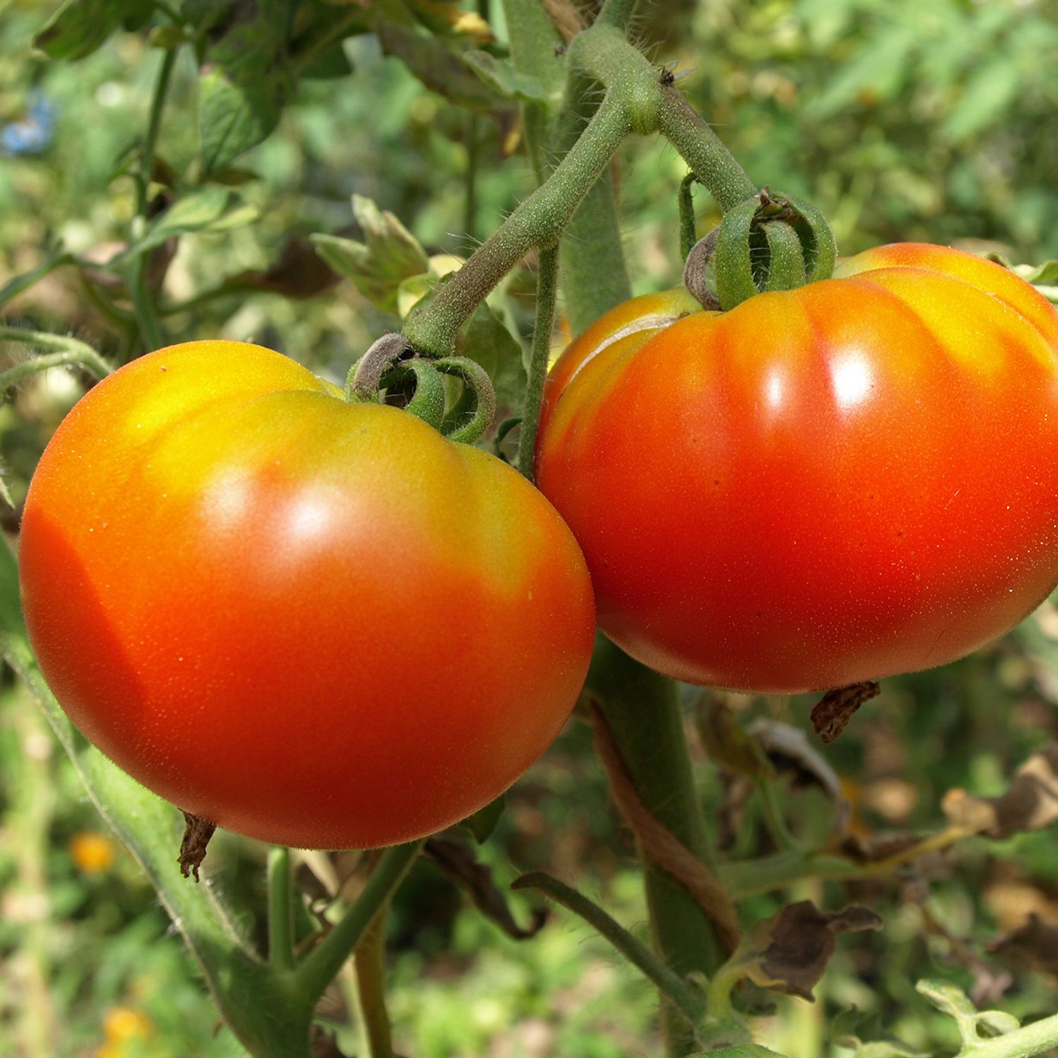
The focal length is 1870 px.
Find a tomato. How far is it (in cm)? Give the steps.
Location: (295, 600)
Opposite edges: (37, 477), (562, 723)
Span in pixels = sqrt((562 - 37)^2 + (723 - 477)^2) = 580 px
Actual span: about 7.5 cm
Distance = focal length * actual span / span in pixels = 1870 * 7.5 / 580 = 24.2 cm
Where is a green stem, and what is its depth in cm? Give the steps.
Location: (141, 211)
Opposite edges: (145, 344), (166, 50)
Span in pixels = sqrt((166 - 145)^2 + (344 - 50)^2) = 295 px
Actual span: about 6.0 cm
Distance = focal length * actual span / span in pixels = 1870 * 6.0 / 295 = 38.0 cm
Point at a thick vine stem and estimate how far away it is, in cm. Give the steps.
Location: (520, 232)
Opposite edges: (417, 348), (626, 109)
Span in pixels = sqrt((626 - 417)^2 + (348 - 109)^2) = 317 px
Actual span: about 4.4 cm
Distance = focal length * actual span / span in pixels = 1870 * 4.4 / 317 = 26.0 cm
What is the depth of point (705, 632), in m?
0.260
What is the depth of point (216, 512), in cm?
23.8
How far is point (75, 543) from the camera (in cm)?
24.3
